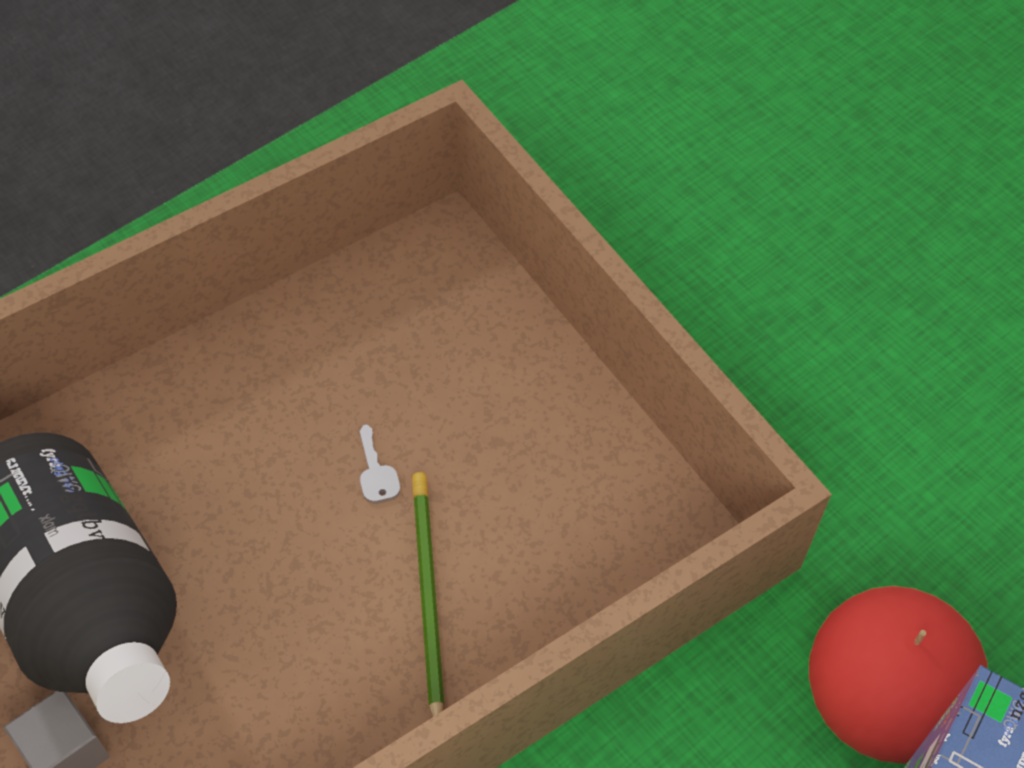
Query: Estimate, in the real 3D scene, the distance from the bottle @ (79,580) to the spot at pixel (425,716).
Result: 6.7 inches
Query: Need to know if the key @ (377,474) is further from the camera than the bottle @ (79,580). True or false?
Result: True
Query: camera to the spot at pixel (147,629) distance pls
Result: 23.6 inches
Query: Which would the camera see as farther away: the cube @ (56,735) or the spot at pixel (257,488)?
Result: The spot at pixel (257,488)
